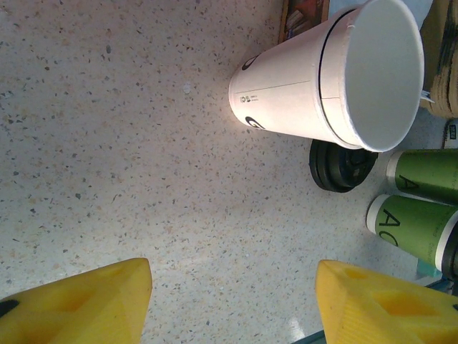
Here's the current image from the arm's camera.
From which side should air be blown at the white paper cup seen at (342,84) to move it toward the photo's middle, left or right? Right
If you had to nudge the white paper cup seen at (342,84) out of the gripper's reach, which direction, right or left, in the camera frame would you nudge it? Right
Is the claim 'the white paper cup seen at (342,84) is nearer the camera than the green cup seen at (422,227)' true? Yes
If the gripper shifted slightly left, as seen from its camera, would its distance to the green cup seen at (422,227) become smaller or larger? Larger
